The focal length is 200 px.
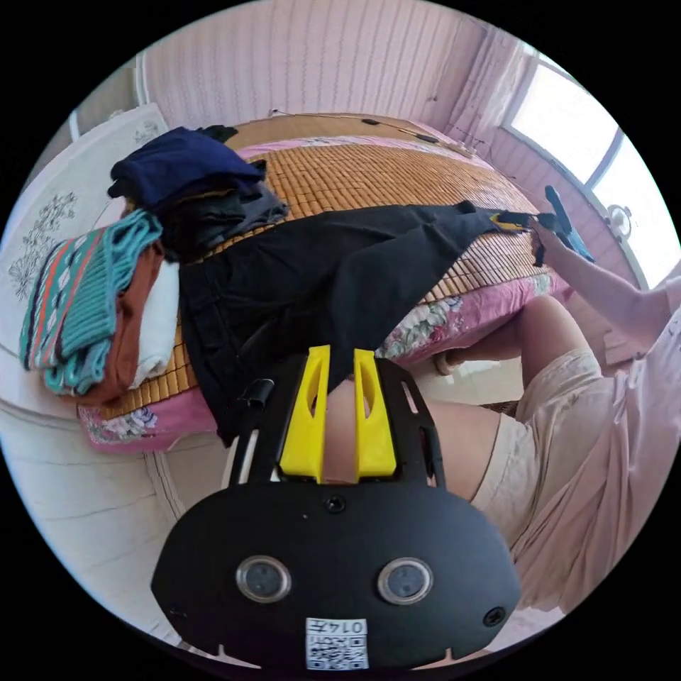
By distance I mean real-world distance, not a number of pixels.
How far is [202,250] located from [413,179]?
74.1 cm

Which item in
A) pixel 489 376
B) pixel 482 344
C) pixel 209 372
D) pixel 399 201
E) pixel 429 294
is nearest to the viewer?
pixel 209 372

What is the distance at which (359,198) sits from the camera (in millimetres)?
466

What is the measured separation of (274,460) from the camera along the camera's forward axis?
60 millimetres

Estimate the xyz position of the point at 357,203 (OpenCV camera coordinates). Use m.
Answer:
(0.041, -0.386, 0.456)

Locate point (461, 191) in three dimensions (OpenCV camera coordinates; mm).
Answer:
(492, -644, 587)

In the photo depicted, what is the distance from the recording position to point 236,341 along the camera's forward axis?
0.292 m

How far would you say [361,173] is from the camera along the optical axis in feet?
1.735

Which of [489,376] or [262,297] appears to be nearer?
[262,297]

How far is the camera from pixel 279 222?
0.403 metres

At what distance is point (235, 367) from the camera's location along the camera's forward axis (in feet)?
0.916

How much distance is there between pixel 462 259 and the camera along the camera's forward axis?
16.73 inches

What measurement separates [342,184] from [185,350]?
607mm

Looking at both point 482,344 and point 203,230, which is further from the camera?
point 482,344

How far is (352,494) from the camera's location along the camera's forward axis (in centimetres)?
4.9

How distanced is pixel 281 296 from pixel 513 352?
2.439ft

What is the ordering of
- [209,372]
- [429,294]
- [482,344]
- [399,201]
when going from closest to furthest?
[209,372] < [429,294] < [399,201] < [482,344]

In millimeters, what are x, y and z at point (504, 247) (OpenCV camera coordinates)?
(539, -330, 483)

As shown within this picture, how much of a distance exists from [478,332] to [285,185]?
70.7cm

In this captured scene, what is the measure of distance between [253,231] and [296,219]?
102mm

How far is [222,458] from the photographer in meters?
0.707

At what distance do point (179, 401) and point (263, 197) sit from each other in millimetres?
468

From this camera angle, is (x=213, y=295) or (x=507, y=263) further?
(x=507, y=263)
